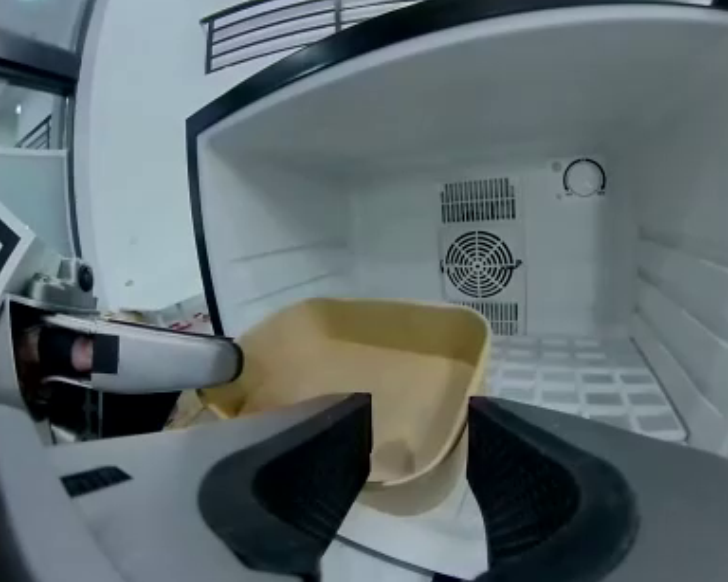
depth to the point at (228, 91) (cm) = 18.4
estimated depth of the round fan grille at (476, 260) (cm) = 31.0
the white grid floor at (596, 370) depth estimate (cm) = 20.8
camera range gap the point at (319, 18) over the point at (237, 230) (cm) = 191.4
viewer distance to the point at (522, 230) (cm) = 28.2
